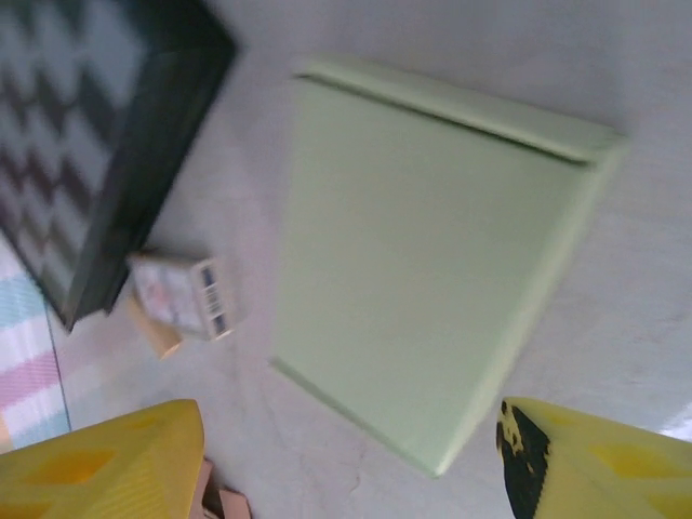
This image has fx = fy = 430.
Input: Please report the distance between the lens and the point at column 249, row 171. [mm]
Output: 244 millimetres
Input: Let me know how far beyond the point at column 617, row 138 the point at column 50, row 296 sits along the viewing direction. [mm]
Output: 285 millimetres
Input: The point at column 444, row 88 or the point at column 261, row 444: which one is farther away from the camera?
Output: The point at column 261, row 444
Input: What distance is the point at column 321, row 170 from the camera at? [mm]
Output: 158 millimetres
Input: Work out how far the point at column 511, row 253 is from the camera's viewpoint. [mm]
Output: 127 millimetres
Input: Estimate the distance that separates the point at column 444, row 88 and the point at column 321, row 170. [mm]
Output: 52 millimetres
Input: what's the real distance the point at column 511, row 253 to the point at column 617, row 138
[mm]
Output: 53 millimetres
